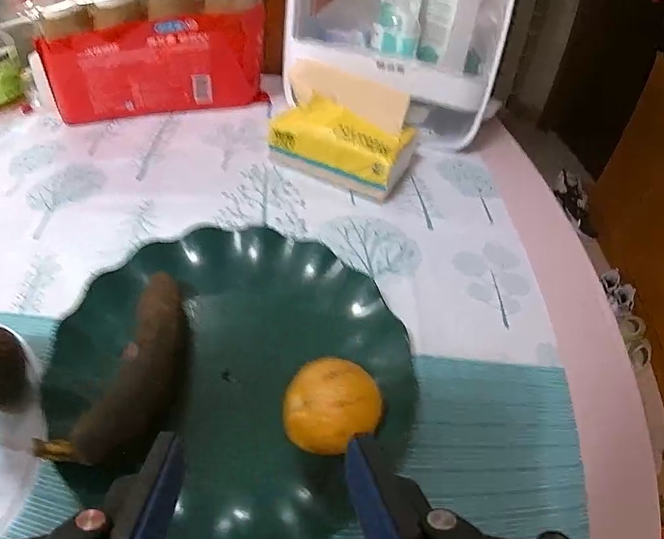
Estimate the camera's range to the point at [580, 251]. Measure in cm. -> Roughly 41.9 cm.
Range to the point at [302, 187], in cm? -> Estimated at 39.7 cm.
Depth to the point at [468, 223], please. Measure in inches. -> It's 15.8 in away.
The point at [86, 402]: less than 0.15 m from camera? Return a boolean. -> False
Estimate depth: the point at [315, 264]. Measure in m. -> I'd estimate 0.298 m.
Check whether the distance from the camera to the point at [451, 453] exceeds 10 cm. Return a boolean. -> True
